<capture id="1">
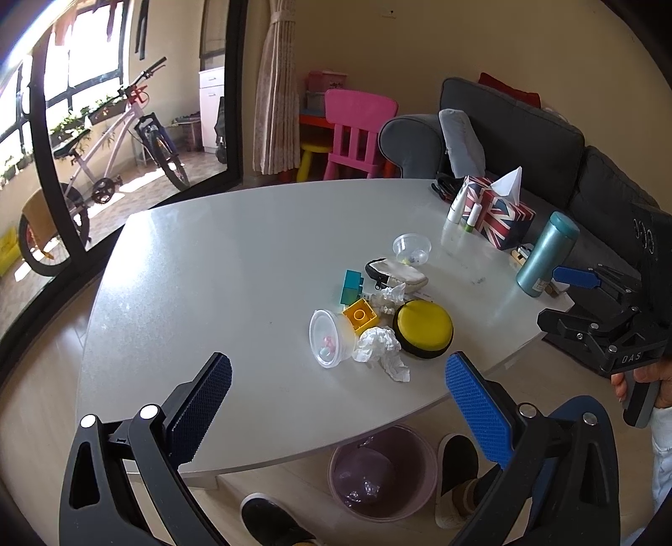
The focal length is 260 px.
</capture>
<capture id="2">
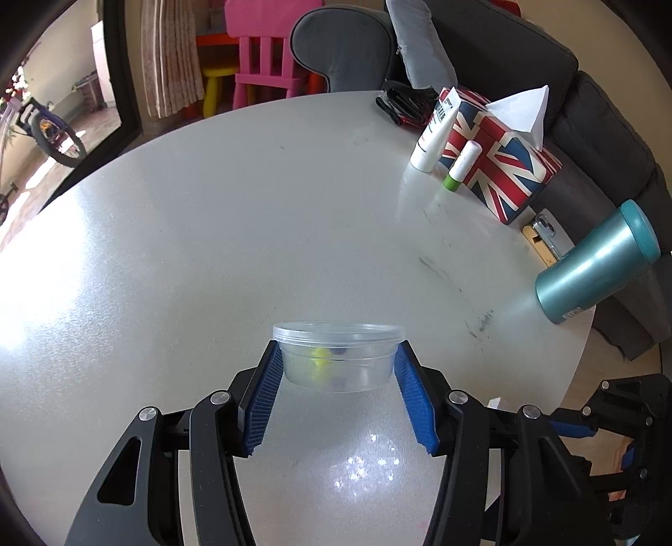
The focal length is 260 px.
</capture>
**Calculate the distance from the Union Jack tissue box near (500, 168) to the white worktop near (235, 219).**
0.289 m

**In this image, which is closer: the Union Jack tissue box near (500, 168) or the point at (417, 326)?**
the point at (417, 326)

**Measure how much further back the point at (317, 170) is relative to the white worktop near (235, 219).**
0.043 m

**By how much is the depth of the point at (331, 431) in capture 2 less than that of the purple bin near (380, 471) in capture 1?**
0.379 m

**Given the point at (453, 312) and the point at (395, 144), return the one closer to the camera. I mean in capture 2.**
the point at (453, 312)

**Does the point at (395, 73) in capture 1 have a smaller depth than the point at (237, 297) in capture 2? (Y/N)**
N

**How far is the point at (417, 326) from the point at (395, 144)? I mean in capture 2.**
0.245 m

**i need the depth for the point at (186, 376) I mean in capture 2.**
0.147 m

